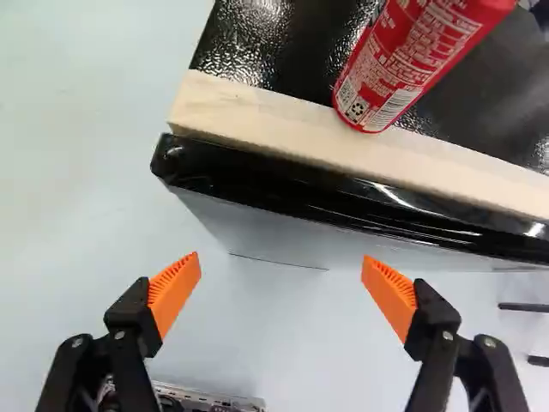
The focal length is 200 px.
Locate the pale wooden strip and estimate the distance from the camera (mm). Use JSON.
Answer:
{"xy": [283, 124], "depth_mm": 165}

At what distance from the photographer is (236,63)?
0.591 ft

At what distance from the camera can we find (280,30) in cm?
19.6

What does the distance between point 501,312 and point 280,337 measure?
49.26 inches

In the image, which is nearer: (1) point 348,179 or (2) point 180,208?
(1) point 348,179

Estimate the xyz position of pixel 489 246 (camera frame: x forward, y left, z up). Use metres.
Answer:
(0.197, -0.203, -0.032)

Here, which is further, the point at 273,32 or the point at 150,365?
the point at 150,365

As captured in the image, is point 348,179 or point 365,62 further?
point 348,179

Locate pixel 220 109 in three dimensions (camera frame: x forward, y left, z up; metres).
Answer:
(0.163, 0.050, 0.084)

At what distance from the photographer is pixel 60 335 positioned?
70.8cm

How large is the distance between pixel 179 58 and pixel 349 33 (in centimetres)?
128.1

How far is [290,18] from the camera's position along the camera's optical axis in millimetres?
201

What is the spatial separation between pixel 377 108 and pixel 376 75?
23 millimetres

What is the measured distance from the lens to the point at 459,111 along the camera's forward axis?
8.17 inches

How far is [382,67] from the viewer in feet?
0.41

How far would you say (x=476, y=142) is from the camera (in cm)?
20.0

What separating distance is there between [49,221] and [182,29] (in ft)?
3.96

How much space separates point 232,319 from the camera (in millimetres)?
832
